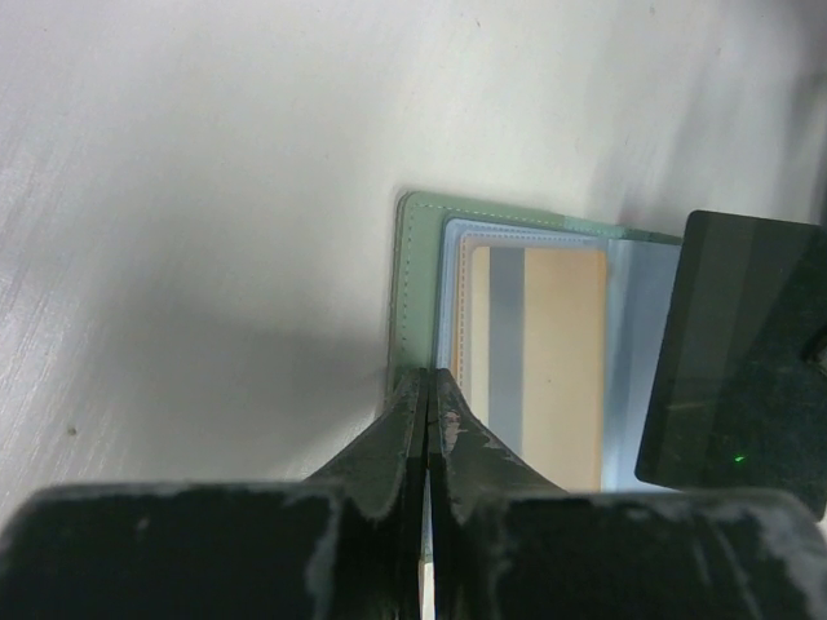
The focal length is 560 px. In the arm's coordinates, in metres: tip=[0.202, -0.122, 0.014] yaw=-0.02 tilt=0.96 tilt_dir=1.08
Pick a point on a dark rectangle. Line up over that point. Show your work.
Dark rectangle: pixel (779, 280)
Going straight down, the gripper lands at: (416, 378)
Error right in the image ≈ 0.087 m
Error up in the image ≈ 0.027 m
Image right, in the arm's axes = (cos(yaw), sin(yaw)) = (cos(-0.02), sin(-0.02)) = (1.000, -0.020)
Image up, in the arm's axes = (-sin(yaw), cos(yaw)) = (0.020, 1.000)
Move = error right × image right + error up × image up = 0.087 × (1.000, -0.020) + 0.027 × (0.020, 1.000) = (0.088, 0.025) m
Goal = tip + move = (0.202, -0.122) + (0.088, 0.025) = (0.290, -0.097) m
Length of the move = √(0.088² + 0.025²) = 0.091 m
Lined up before the move (within 0.02 m)? 0.091 ≥ 0.02, so no
